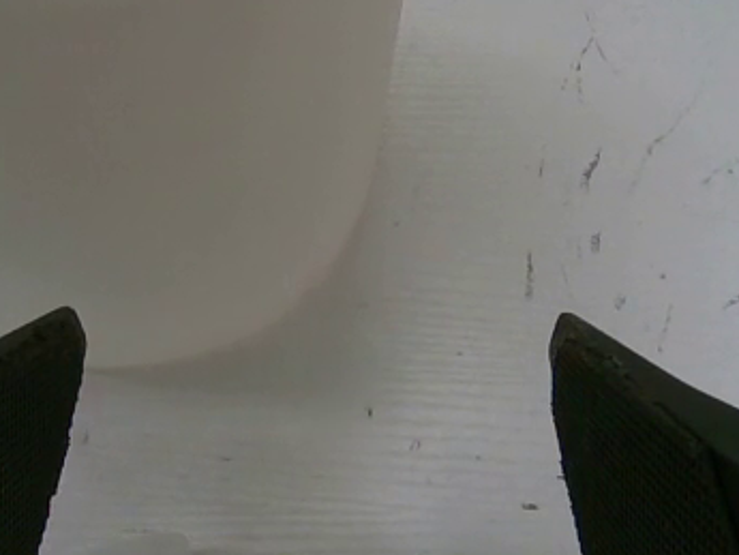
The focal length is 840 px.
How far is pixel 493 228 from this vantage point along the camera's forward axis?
10.51 inches

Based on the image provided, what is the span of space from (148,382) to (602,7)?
20.3 cm

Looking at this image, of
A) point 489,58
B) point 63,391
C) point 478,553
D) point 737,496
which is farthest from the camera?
point 489,58

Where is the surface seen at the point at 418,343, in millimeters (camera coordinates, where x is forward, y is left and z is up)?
(253, -15, -20)

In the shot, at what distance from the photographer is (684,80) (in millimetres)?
289

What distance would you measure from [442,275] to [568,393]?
0.127 meters

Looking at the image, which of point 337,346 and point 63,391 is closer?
point 63,391

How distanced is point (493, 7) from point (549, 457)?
0.159 metres

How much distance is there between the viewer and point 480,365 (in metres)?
0.251

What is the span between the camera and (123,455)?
23.9cm

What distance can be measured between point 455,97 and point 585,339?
171 mm

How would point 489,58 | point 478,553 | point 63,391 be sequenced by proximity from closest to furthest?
point 63,391, point 478,553, point 489,58

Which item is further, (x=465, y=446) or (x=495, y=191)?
(x=495, y=191)

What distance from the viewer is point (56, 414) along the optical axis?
137 millimetres

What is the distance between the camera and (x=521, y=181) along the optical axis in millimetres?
273

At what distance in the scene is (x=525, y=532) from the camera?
0.234 metres

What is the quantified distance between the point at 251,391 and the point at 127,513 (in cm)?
4.8

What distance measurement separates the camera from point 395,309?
0.841 ft

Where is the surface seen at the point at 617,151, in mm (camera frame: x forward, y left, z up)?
(278, -82, 42)

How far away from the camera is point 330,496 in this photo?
236mm

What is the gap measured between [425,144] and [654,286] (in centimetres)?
8.5

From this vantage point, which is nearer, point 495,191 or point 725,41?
point 495,191

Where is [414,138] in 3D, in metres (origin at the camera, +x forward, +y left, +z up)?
(0.278, -0.015, 0.046)
